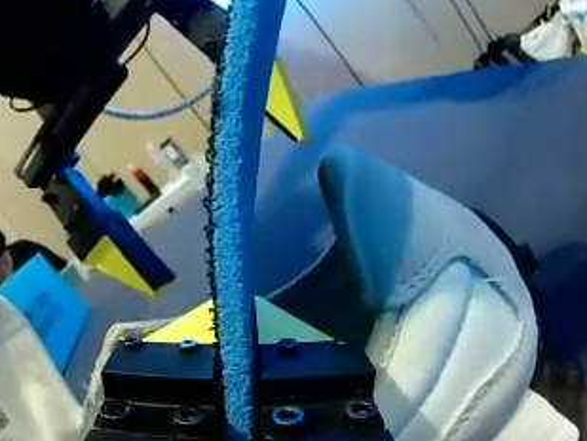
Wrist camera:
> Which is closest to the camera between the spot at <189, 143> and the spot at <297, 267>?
spot at <297, 267>
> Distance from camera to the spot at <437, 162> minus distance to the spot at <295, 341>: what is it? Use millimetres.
232
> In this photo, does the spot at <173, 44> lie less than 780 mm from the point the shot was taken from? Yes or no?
No
